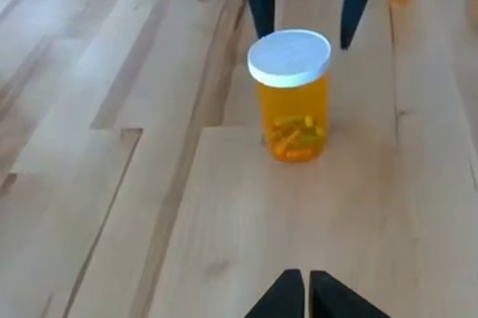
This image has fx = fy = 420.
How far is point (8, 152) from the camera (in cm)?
29.9
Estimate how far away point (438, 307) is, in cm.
19.7
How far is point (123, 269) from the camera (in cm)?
22.8
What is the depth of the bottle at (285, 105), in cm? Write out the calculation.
True size ≈ 7.6 cm
Edges: (282, 161), (291, 29)
Size in pixels = √((291 - 282)² + (161 - 29)²) = 132 px
Depth = focal length × true size / size in pixels = 420 × 7.6 / 132 = 24.2 cm
